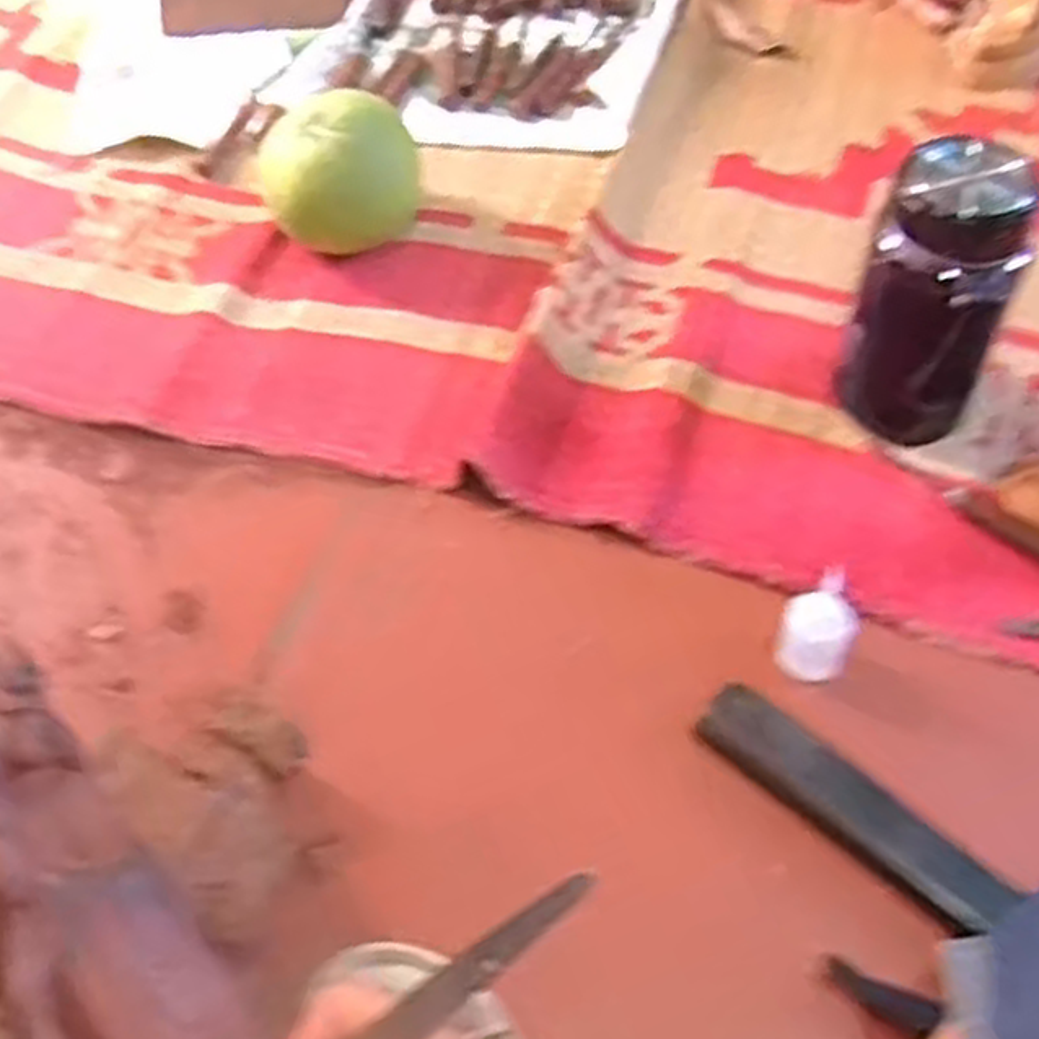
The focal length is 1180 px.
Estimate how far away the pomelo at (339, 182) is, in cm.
101.7
